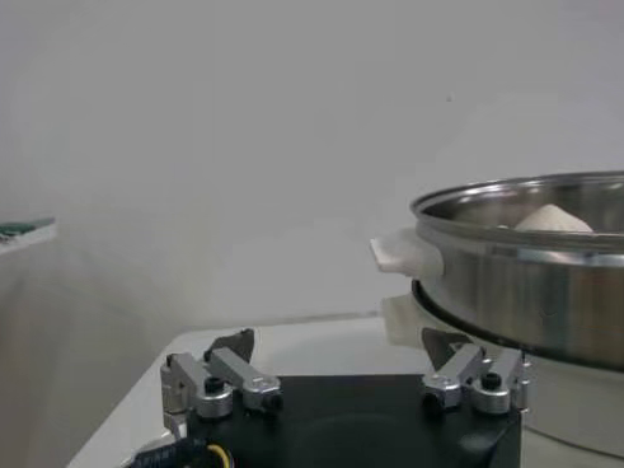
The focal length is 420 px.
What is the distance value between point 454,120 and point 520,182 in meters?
0.203

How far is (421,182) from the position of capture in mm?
633

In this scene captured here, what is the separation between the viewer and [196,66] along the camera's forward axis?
61.9cm

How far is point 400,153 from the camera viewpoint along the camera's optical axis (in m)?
0.625

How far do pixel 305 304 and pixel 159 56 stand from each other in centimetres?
44.1

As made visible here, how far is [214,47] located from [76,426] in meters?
0.718

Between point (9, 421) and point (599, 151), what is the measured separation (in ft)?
3.665

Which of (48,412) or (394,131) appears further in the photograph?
(48,412)

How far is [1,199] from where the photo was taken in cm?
68.6

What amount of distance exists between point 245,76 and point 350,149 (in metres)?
0.187

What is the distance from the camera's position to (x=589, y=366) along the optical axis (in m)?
0.219

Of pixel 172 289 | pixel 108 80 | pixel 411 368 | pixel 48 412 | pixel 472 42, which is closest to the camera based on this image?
pixel 411 368

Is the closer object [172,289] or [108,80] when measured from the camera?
[108,80]

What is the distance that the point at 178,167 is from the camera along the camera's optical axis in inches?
25.80

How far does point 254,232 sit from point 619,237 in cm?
52.9

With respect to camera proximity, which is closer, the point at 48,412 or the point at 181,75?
the point at 181,75

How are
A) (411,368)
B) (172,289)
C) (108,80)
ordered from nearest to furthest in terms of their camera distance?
(411,368) → (108,80) → (172,289)

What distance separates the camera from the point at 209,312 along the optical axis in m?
0.708

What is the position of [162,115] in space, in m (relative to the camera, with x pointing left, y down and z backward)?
(0.228, -0.181, -0.638)

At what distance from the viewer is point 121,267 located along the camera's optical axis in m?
0.700

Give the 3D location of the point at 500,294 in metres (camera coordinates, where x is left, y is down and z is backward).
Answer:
(-0.113, 0.036, -0.248)

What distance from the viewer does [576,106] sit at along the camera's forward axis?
0.594m

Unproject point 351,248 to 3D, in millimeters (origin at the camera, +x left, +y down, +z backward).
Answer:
(-63, 23, -666)
